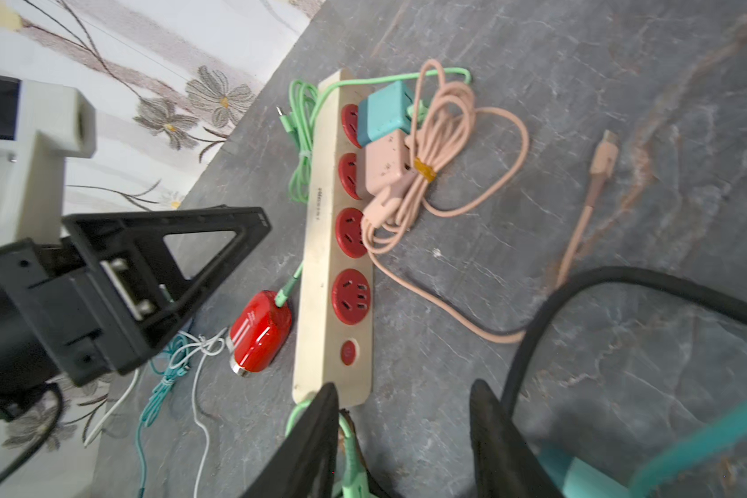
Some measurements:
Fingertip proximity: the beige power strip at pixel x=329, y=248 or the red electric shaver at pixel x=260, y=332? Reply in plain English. closer: the beige power strip
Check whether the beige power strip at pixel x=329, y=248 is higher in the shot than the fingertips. Yes.
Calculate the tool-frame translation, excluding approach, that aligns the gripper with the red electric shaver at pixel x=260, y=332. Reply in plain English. It's 5.0 inches left and 4.4 inches down in the gripper's frame.
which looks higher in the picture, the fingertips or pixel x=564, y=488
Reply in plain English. In the picture, the fingertips appear higher than pixel x=564, y=488.
